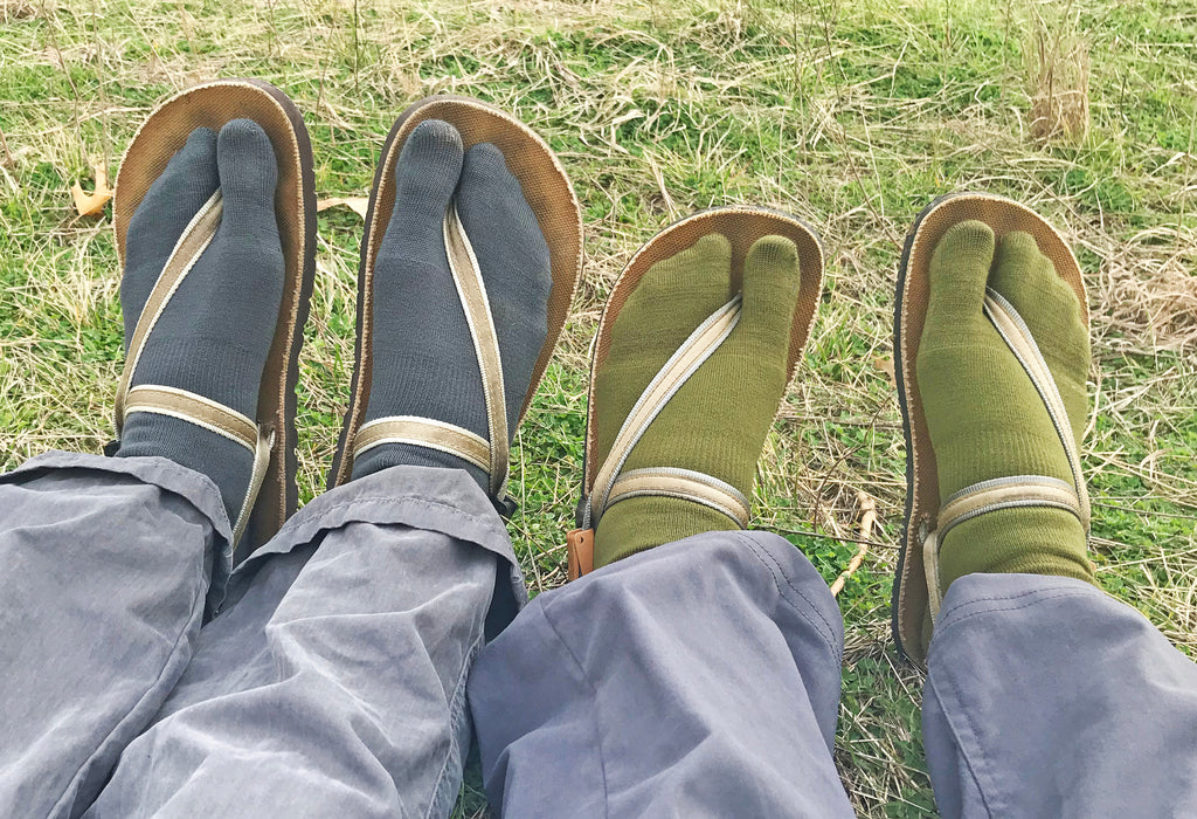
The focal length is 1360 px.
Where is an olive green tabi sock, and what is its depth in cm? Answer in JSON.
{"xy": [1000, 401], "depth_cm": 75.9}
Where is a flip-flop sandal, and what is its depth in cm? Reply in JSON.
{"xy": [189, 248], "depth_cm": 79.2}
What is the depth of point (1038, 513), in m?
0.695
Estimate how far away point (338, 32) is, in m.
0.961
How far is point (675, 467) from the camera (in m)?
0.738
